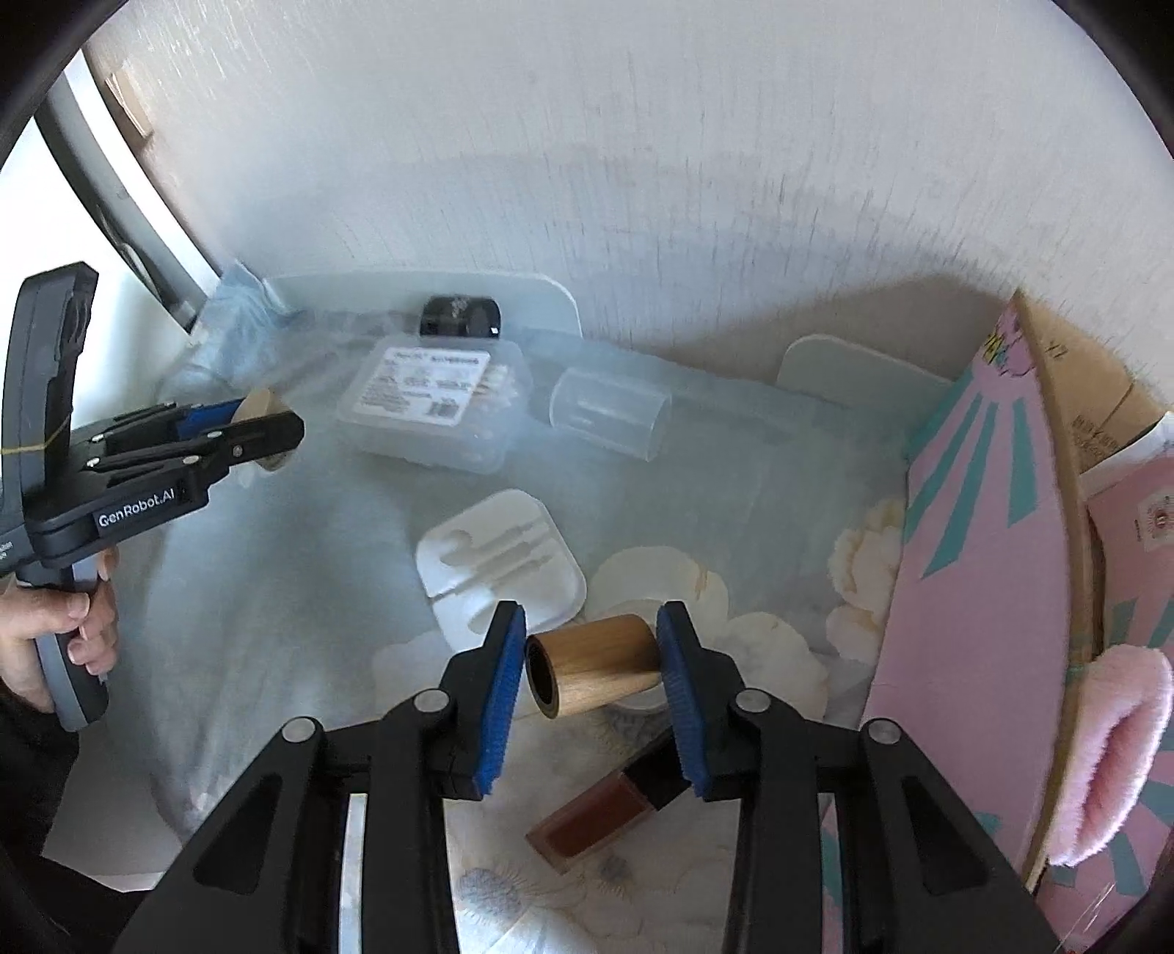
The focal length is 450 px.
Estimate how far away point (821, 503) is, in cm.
15.8
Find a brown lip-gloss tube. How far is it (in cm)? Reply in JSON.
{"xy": [602, 812], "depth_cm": 11.0}
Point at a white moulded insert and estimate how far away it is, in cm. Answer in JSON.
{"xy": [501, 562], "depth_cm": 16.0}
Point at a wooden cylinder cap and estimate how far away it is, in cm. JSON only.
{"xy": [596, 665], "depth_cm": 10.7}
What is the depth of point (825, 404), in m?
0.174
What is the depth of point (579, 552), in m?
0.165
